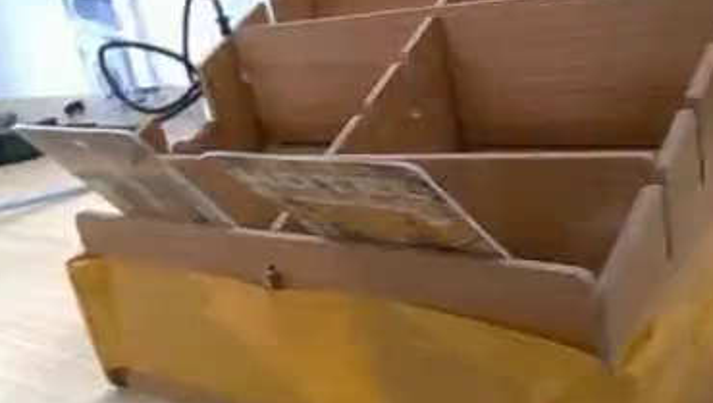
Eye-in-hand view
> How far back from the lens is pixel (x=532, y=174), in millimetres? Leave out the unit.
194
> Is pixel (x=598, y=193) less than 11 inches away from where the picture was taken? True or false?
true
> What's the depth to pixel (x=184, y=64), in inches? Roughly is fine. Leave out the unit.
31
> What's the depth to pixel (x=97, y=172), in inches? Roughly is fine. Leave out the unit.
10
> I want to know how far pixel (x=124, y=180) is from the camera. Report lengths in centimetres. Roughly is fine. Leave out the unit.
24
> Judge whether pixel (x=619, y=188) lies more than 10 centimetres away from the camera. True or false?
true
